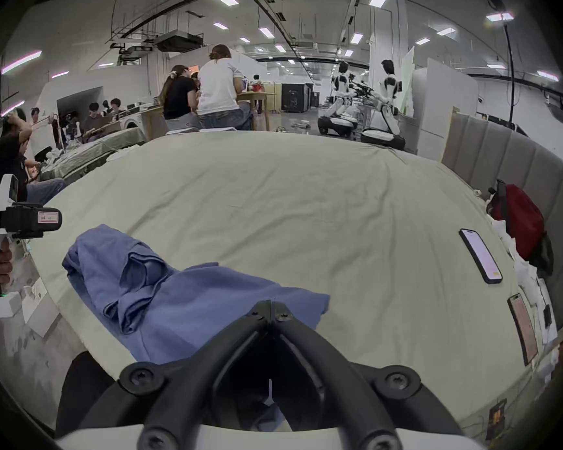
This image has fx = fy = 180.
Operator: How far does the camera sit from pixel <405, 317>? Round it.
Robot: 0.18 m
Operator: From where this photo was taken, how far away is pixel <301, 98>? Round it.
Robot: 6.00 m
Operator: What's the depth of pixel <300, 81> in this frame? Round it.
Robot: 5.75 m
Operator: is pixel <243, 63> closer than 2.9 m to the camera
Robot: No
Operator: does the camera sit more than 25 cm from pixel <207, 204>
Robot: Yes
